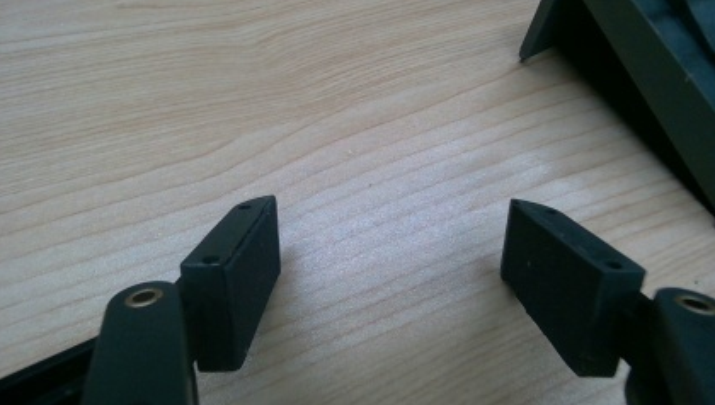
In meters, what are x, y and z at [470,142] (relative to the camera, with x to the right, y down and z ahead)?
(0.041, -0.022, 0.133)

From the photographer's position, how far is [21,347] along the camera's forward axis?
0.319ft

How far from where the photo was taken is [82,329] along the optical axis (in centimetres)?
10.0

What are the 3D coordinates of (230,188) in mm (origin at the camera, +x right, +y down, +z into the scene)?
(-42, -5, 122)

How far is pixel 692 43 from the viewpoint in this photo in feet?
0.363

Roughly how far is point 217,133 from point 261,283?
0.242 ft

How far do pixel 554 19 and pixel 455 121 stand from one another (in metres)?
0.053

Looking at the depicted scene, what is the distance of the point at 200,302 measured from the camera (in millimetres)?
65

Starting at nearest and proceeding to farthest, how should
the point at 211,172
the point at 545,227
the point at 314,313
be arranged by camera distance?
1. the point at 545,227
2. the point at 314,313
3. the point at 211,172

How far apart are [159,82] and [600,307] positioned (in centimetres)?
15.9

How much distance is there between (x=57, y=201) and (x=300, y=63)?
98 mm

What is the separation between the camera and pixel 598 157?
13.0 cm

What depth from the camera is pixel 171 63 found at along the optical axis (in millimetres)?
150

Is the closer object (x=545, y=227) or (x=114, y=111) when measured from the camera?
(x=545, y=227)

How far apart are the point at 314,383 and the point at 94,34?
6.66 inches

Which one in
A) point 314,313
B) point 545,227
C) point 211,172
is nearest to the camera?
point 545,227

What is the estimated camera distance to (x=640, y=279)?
2.45 inches

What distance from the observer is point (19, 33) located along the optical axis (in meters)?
0.157

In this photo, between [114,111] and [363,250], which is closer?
[363,250]

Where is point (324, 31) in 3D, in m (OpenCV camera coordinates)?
(-0.015, -0.075, 0.161)

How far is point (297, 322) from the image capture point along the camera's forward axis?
0.333ft
